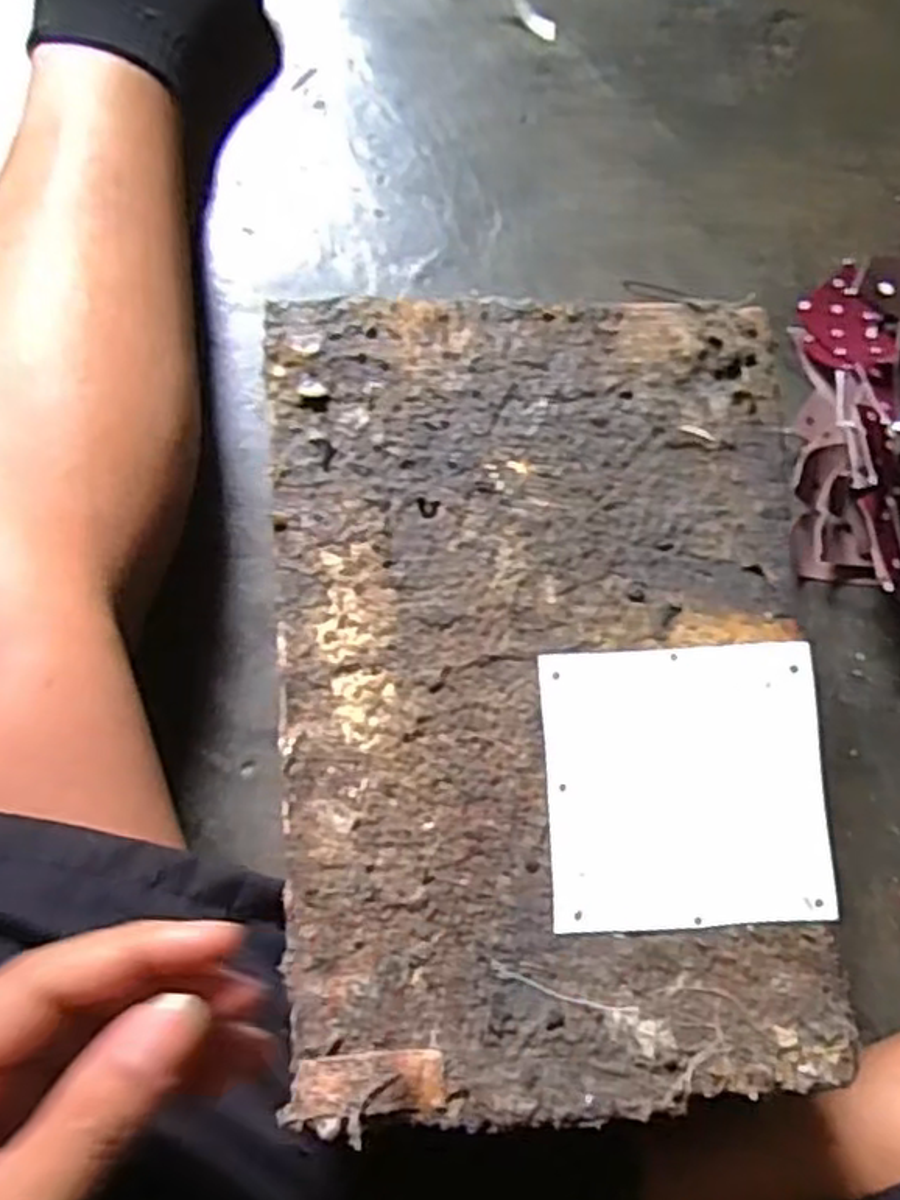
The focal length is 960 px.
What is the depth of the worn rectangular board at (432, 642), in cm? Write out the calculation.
Edges: (559, 305), (559, 1127)
Actual size ≈ 30.0 cm
Apparent size = 1127 - 305 = 822 px
Depth = focal length × actual size / apparent size = 960 × 30.0 / 822 = 35.0 cm
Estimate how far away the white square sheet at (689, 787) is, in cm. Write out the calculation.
Edges: (547, 787), (824, 787)
Actual size ≈ 10.1 cm
Apparent size = 824 - 547 = 277 px
Depth = focal length × actual size / apparent size = 960 × 10.1 / 277 = 35.0 cm
